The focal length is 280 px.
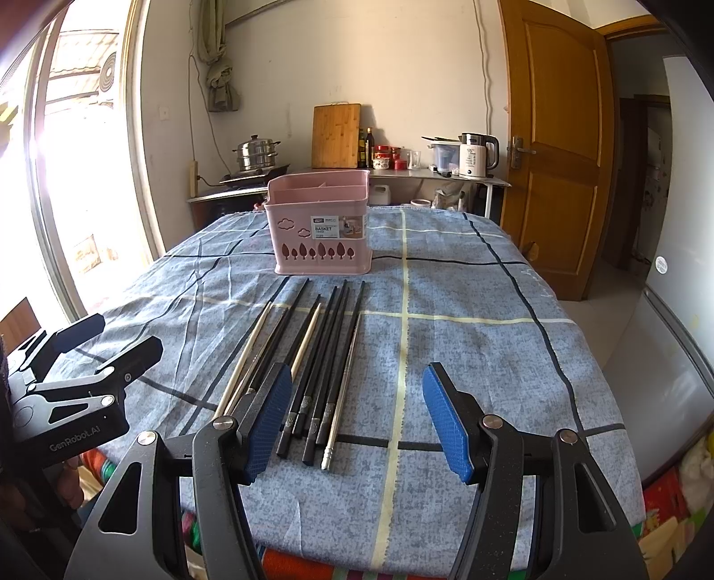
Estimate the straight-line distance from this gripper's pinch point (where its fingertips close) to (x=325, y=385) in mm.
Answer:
106

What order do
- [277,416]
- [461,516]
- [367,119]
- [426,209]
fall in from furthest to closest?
[367,119], [426,209], [461,516], [277,416]

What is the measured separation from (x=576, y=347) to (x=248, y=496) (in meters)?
0.34

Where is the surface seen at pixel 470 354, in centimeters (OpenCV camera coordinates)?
(11.2, 5.3, 24.6)

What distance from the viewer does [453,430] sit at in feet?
0.25

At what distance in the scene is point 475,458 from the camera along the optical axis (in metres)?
0.06

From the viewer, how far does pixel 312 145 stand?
157.4cm

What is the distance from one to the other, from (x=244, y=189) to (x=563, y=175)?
1.81 meters

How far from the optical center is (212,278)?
406 millimetres

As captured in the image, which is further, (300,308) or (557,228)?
(557,228)

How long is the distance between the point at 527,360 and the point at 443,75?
1.81 metres

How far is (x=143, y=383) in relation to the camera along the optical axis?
0.22 meters

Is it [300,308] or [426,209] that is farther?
[426,209]

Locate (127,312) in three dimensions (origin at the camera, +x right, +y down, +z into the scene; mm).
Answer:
(-372, 20, 336)

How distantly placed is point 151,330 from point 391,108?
1.75 metres

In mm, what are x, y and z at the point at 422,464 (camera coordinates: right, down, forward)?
(46, 113, 160)

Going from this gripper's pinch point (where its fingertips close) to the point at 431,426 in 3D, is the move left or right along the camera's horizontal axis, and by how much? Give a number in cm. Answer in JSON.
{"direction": "right", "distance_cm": 5.7}

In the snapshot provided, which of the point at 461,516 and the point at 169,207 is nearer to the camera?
the point at 461,516

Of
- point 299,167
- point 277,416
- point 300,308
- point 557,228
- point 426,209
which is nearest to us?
point 277,416

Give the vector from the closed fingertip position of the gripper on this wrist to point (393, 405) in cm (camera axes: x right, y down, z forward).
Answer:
(3.0, 4.8, 7.8)

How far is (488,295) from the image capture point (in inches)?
12.97

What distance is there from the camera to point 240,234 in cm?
60.1

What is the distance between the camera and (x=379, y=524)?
12.6cm

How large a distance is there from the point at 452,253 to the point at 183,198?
64.40 inches

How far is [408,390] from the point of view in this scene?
218 mm

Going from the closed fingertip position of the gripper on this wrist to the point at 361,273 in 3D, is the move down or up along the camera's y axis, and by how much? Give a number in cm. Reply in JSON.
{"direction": "up", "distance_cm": 7.5}

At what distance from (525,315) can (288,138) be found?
1.86m
